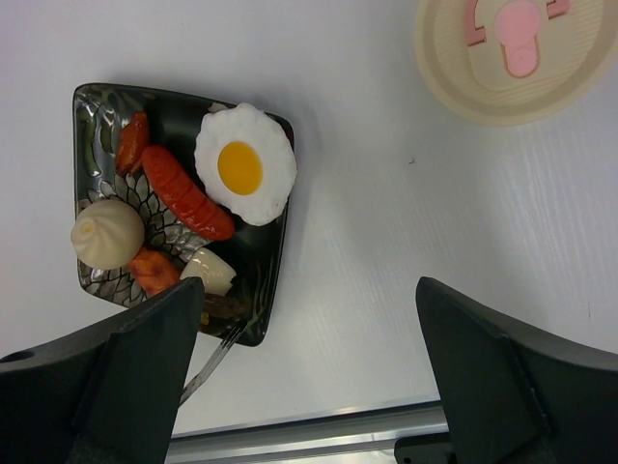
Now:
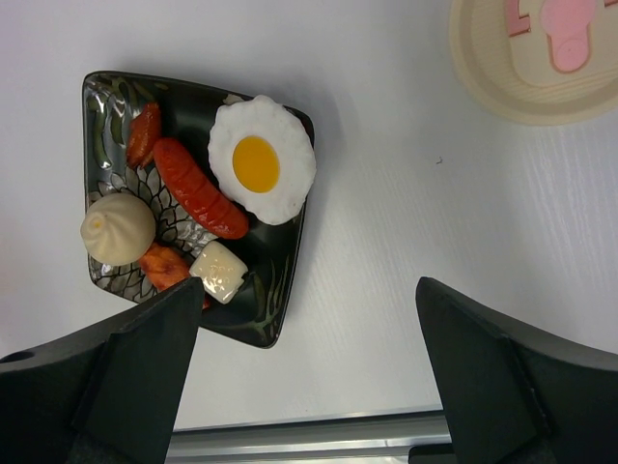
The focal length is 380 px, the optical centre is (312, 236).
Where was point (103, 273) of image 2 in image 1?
[93, 278]
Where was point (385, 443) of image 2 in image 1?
[372, 437]
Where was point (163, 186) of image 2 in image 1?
[151, 192]
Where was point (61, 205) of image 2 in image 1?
[51, 214]
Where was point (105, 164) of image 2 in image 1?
[95, 173]
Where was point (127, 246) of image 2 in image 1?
[117, 249]
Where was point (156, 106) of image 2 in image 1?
[145, 116]
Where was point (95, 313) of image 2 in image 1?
[84, 321]
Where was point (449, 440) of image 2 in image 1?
[432, 431]
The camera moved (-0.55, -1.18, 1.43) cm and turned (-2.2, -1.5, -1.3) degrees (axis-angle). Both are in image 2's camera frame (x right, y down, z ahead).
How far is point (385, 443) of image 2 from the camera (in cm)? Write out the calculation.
In image 1: (372, 437)
Lens distortion: small
With the camera's turn undone = (372, 437) rotated by (2.2, 1.5, 1.3) degrees = (377, 421)
Parallax in y = 421 - 443 = -22 px
Pixels from centre = 421 - 236 = 185 px
Depth = (focal length · move down - pixels from centre · move ahead) / parallax = (380 · (-1.18) - 185 · 1.43) / (-22) = (-448.4 - 264.55) / (-22) = -712.95 / (-22) = 32.4 cm
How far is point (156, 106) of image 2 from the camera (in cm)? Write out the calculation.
In image 1: (145, 116)
Lens distortion: small
With the camera's turn undone = (145, 116) rotated by (2.2, 1.5, 1.3) degrees = (158, 98)
Parallax in y = 98 - 106 = -8 px, too small to triangulate
Depth ≈ 27.7 cm
